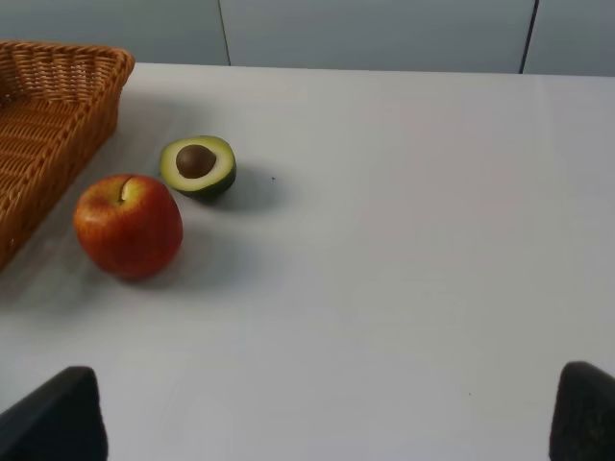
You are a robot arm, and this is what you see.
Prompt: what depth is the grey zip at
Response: I don't see a grey zip.

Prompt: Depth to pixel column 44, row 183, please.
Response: Pixel column 44, row 183 appears at a camera distance of 50 centimeters.

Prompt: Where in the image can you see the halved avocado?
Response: column 198, row 165

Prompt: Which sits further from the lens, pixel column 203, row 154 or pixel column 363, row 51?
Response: Between pixel column 363, row 51 and pixel column 203, row 154, the more distant from the lens is pixel column 363, row 51.

